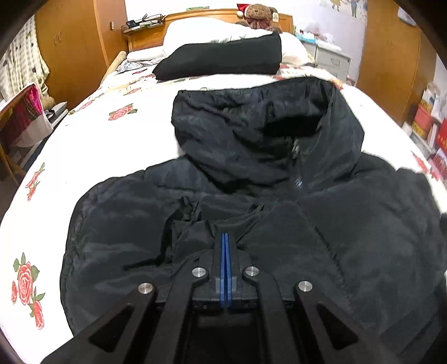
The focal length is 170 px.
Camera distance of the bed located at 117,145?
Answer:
The distance from the camera to the bed located at 117,145 is 11.3 in.
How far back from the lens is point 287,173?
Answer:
Point 287,173 lies at roughly 6.8 in from the camera.
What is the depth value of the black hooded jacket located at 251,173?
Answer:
The black hooded jacket located at 251,173 appears at a camera distance of 6.6 in.
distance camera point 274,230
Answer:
The estimated depth of point 274,230 from the camera is 4.9 in.
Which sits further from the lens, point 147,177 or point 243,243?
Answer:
Of the pair point 243,243 and point 147,177, the one farther out is point 147,177.
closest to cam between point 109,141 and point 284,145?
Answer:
Of point 109,141 and point 284,145, the lower depth value goes to point 284,145.
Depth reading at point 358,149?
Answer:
The distance from the camera to point 358,149 is 6.9 in.
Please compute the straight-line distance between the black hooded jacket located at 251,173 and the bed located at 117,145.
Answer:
The estimated distance from the bed located at 117,145 to the black hooded jacket located at 251,173 is 10.7 in.
